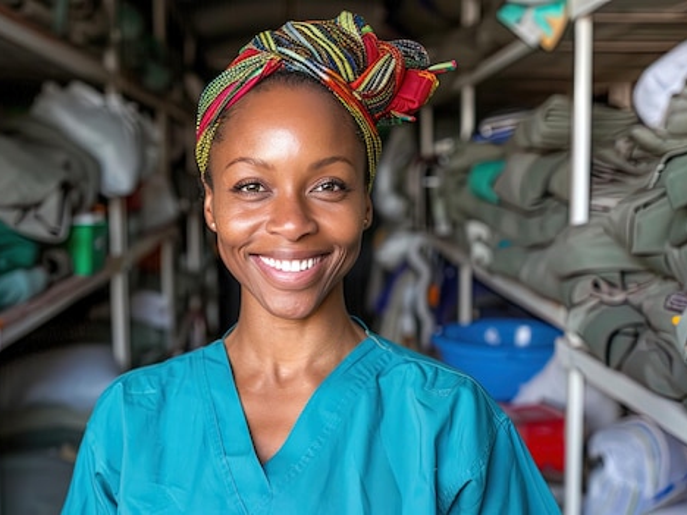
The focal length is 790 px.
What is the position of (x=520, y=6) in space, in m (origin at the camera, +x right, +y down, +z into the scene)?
(0.38, -0.54, 1.73)

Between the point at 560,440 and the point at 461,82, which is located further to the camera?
the point at 461,82

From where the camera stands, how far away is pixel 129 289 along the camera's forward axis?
322cm

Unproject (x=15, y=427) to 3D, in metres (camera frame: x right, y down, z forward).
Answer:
(-0.91, 0.47, 2.14)

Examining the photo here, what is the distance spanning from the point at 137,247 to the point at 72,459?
0.92m

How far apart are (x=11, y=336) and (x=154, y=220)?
1.68 metres

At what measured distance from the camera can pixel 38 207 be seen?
1.72 m

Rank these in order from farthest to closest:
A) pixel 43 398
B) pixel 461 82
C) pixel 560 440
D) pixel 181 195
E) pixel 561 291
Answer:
1. pixel 181 195
2. pixel 461 82
3. pixel 43 398
4. pixel 560 440
5. pixel 561 291

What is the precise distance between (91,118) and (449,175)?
123 cm

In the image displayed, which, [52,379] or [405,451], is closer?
[405,451]

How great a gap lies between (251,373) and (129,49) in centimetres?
218

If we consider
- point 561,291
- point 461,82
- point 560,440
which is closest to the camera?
point 561,291

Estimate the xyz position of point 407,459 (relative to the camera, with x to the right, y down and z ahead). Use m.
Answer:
(0.07, 0.23, 0.89)

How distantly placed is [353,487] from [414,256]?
2689mm

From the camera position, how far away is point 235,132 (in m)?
0.90

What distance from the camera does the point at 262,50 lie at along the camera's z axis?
2.96ft

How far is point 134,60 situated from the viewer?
2.92m

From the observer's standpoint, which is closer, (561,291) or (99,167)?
(561,291)

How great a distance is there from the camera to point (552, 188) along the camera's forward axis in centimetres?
183

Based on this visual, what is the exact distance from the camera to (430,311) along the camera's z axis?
3398mm

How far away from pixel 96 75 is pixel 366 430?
1.83m

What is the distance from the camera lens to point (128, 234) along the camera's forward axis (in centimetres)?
273

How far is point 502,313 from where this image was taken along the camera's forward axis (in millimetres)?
3047
